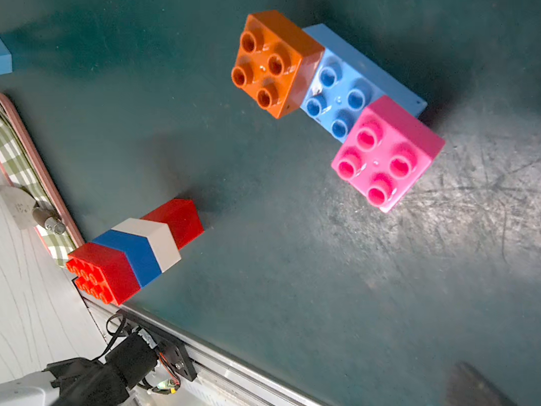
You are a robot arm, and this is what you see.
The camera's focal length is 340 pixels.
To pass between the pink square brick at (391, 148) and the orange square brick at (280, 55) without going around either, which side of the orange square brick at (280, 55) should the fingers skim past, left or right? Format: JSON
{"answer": "right"}

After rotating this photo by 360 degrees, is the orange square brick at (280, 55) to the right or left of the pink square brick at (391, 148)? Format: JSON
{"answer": "left"}

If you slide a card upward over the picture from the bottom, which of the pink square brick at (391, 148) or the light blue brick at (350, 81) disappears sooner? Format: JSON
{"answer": "the pink square brick"}

